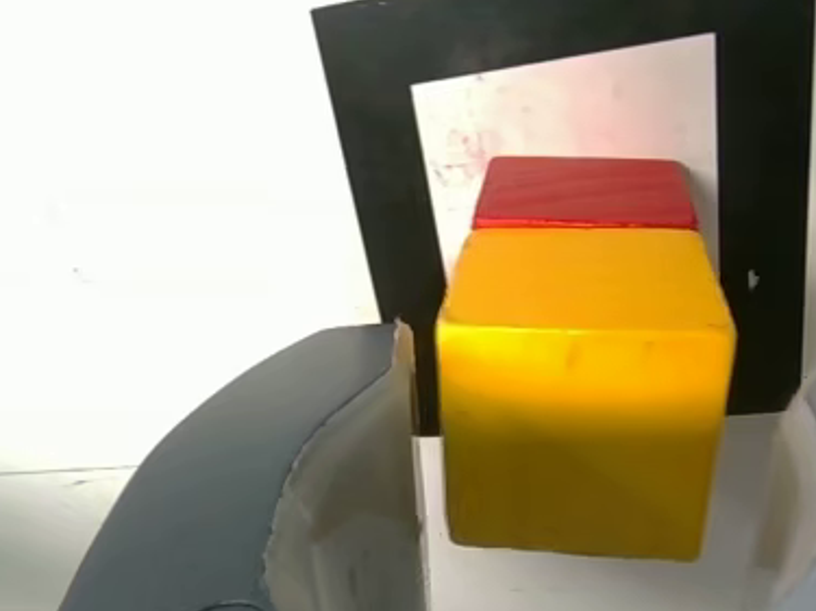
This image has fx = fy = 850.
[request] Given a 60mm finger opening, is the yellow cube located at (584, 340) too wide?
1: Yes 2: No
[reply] 2
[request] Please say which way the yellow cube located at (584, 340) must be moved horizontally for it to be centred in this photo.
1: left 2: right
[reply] 1
